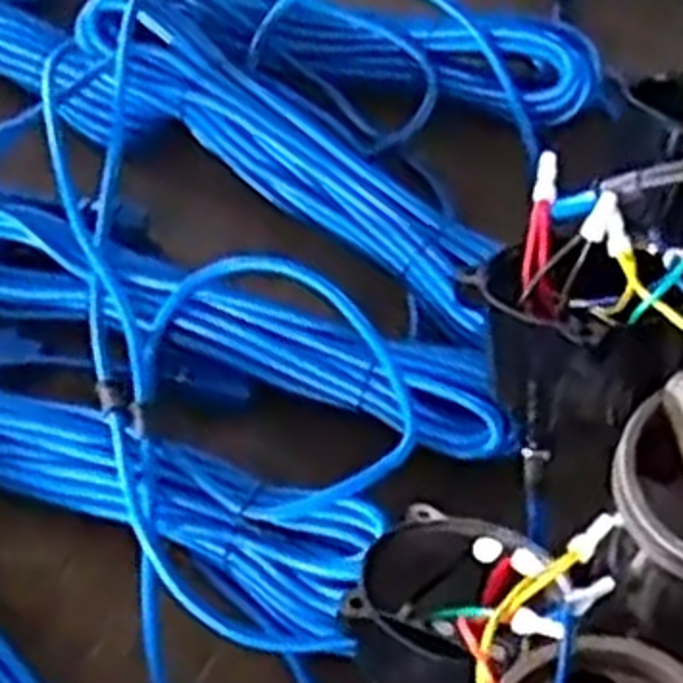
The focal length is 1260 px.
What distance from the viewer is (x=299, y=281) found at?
0.691 meters

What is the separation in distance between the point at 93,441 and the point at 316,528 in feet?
0.424

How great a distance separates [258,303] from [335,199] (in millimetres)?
87

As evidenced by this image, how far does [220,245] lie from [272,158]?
0.231ft

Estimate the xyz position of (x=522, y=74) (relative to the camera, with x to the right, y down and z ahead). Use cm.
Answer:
(12.0, -17.7, 84.2)

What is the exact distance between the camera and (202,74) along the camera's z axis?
0.777m

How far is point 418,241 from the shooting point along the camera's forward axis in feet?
2.395

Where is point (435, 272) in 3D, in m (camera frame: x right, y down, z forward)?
(0.054, -0.039, 0.719)

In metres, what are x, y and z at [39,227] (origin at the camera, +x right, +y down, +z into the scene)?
(-0.176, -0.066, 0.748)

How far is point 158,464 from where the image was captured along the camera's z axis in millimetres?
649

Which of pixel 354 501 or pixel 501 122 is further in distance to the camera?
pixel 501 122

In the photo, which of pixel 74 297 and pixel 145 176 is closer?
pixel 74 297

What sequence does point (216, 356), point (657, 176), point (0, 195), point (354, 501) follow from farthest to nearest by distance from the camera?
point (0, 195), point (216, 356), point (354, 501), point (657, 176)

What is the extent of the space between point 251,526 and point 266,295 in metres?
0.137

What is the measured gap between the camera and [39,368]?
74.1cm

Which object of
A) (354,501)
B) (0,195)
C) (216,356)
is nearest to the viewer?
(354,501)

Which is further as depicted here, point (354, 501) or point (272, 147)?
point (272, 147)

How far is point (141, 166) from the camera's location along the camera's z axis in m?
0.830

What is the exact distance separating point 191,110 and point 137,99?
1.40 inches

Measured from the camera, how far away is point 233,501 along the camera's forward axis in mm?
639

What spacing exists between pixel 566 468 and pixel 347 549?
0.125m

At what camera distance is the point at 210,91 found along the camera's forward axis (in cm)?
77.6

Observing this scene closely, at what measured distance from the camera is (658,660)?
0.434 meters
